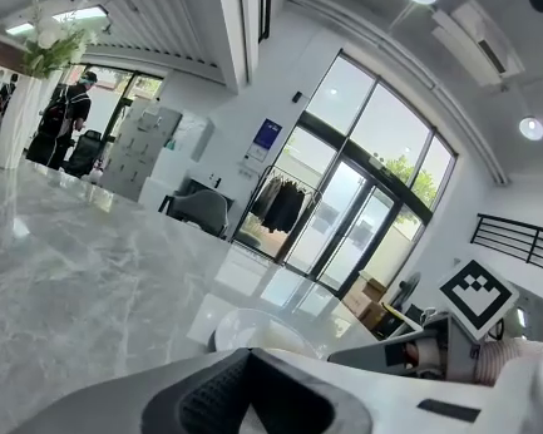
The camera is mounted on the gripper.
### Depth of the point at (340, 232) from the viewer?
Approx. 3.70m

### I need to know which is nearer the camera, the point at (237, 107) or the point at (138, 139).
The point at (138, 139)

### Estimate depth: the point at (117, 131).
Approx. 3.12m

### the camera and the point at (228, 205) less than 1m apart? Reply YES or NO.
NO

